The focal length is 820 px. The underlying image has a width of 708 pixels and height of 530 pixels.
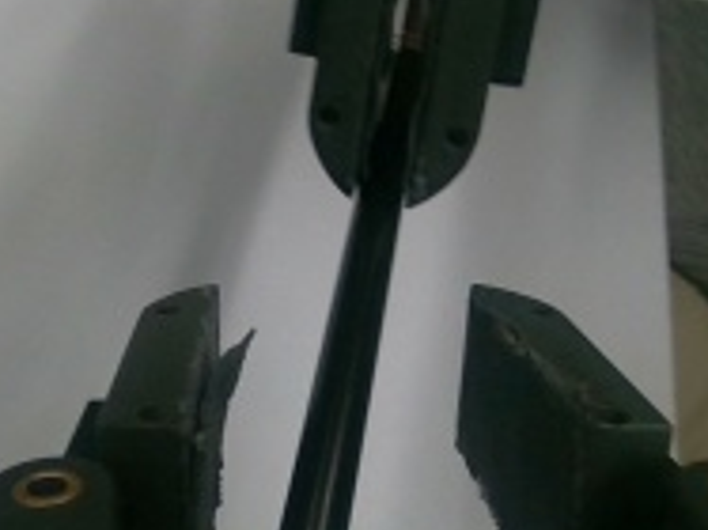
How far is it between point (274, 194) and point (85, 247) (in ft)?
0.187

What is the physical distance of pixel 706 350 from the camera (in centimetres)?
34.9

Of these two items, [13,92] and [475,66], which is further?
[13,92]

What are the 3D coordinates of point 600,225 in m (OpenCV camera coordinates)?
(0.074, -0.012, 0.259)

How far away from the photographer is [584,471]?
7.7 centimetres

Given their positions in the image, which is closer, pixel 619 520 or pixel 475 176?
pixel 619 520

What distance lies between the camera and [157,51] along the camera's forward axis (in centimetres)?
26.5

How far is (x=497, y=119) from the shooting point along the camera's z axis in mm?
274

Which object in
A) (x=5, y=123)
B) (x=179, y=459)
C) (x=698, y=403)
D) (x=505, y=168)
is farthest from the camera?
(x=698, y=403)

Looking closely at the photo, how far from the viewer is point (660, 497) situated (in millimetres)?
77

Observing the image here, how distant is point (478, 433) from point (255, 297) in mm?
128

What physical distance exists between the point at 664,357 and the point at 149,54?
18.1 centimetres

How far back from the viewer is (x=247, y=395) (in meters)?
0.210

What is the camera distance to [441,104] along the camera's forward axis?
12.3 centimetres

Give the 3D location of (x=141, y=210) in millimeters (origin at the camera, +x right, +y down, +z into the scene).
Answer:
(-62, -16, 233)

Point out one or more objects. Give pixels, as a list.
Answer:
- black rod (346, 380)

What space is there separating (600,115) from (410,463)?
0.140 m

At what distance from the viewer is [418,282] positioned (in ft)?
0.777
